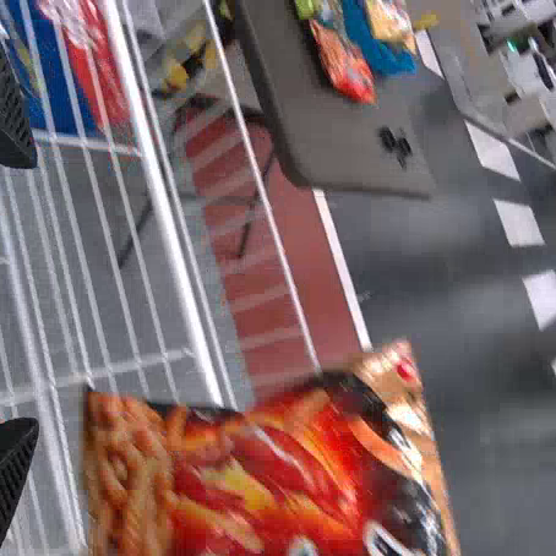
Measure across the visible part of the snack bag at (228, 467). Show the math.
True size ≈ 19.3 cm
Opposite edges: (84, 470), (440, 464)
Size in pixels = √((440 − 84)² + (470 − 464)²) = 356 px
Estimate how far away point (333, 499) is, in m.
0.23
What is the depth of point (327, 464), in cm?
23.3
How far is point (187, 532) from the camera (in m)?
0.23
